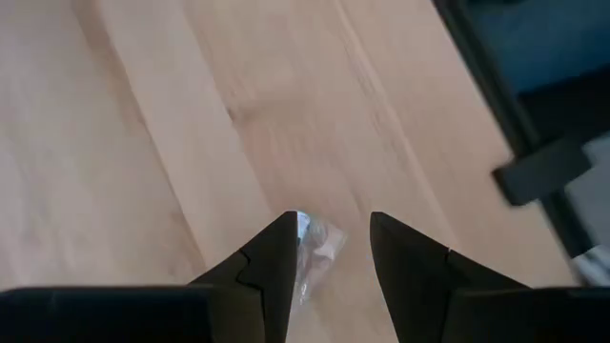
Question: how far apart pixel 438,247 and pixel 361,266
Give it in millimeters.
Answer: ~115 millimeters.

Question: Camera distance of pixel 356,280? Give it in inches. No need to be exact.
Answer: ~7 inches.

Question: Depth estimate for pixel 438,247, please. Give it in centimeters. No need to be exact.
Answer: ~8 centimeters.

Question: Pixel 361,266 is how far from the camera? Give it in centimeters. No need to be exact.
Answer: ~18 centimeters.

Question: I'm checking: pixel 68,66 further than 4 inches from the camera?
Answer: Yes.

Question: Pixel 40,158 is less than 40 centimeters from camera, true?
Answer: Yes.

